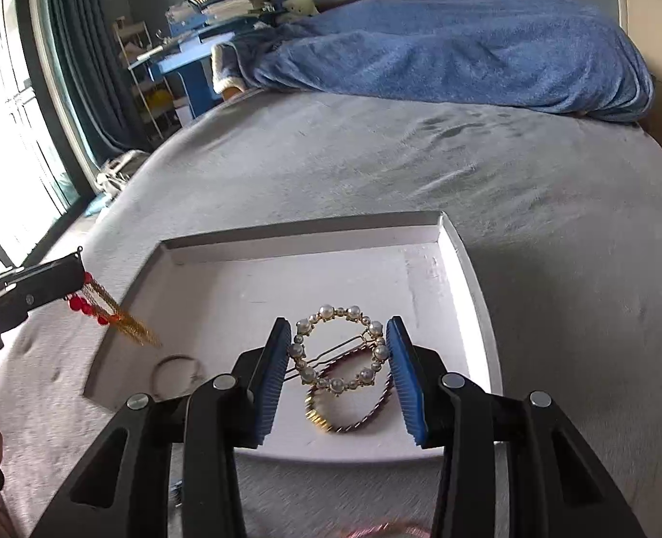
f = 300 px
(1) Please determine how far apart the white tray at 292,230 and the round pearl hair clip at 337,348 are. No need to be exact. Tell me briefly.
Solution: Estimated: 5 inches.
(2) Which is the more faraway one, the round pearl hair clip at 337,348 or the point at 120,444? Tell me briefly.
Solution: The round pearl hair clip at 337,348 lies farther out.
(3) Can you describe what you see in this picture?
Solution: Black gripper fingers with blue pads are at a round pearl hair accessory over a shallow white box on a grey-covered bed, with other small accessories nearby and a blue cloth behind.
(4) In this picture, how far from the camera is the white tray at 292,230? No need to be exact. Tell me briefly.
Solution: Somewhere near 10 inches.
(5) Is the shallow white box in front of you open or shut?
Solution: Open at the top
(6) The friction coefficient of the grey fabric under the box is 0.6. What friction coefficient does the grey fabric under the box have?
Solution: 0.6
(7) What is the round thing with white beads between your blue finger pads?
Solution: It is a pearl hair clip.
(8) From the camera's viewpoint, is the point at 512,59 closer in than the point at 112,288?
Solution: nope
